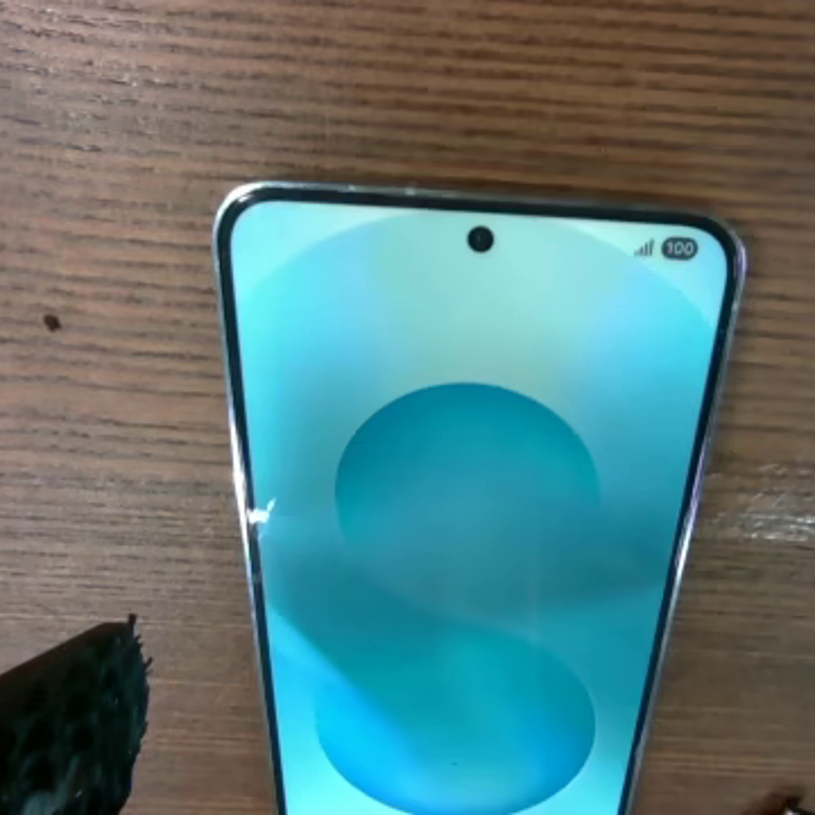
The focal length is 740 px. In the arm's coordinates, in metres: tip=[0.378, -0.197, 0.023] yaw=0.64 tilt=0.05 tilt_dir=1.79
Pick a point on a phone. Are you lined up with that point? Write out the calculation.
Phone: pixel (478, 338)
Spot straight below the gripper: (493, 558)
Offset right in the image ≈ -0.002 m
Offset up in the image ≈ 0.038 m
Image right, in the arm's axes = (cos(yaw), sin(yaw)) = (cos(0.64), sin(0.64)) = (0.802, 0.597)
Image up, in the arm's axes = (-sin(yaw), cos(yaw)) = (-0.597, 0.802)
Move = offset right × image right + offset up × image up = -0.002 × (0.802, 0.597) + 0.038 × (-0.597, 0.802) = (-0.024, 0.029) m
Goal = tip + move = (0.378, -0.197) + (-0.024, 0.029) = (0.354, -0.168) m
Distance to move = √((-0.024)² + 0.029²) = 0.038 m
Lined up (within 0.02 m)? 0.038 ≥ 0.02, so no
